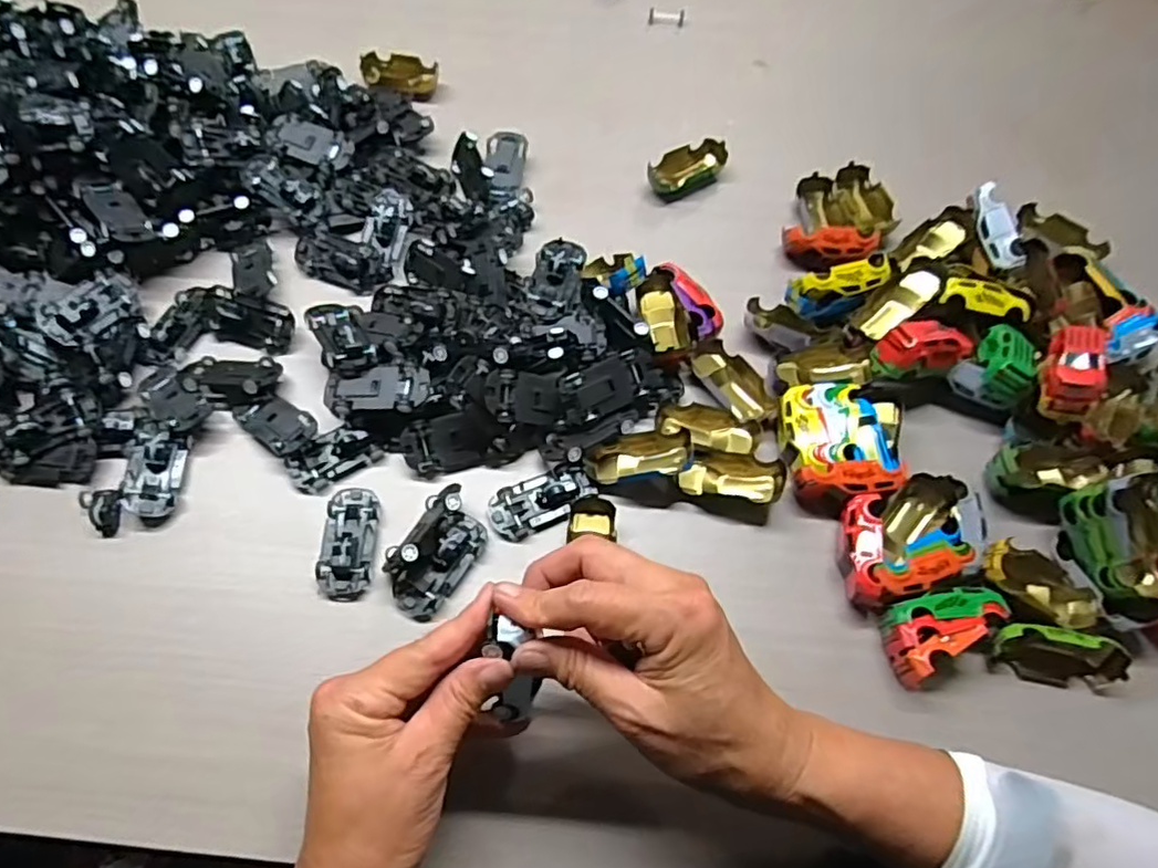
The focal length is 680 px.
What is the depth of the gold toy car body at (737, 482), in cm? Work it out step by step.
Endpoints: (678, 472), (785, 484)
Real span ≈ 6.6 cm
Span in the image = √((785 − 678)² + (484 − 472)²) = 108 px
Depth = focal length × real span / span in the image = 680 × 6.6 / 108 = 41.6 cm
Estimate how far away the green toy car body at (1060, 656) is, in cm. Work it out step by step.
Endpoints: (990, 645), (1129, 667)
Real span ≈ 7.7 cm
Span in the image = √((1129 − 990)² + (667 − 645)²) = 141 px
Depth = focal length × real span / span in the image = 680 × 7.7 / 141 = 37.1 cm
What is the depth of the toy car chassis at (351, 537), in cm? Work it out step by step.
Endpoints: (359, 488), (338, 602)
Real span ≈ 6.7 cm
Span in the image = √((359 − 338)² + (602 − 488)²) = 116 px
Depth = focal length × real span / span in the image = 680 × 6.7 / 116 = 39.3 cm
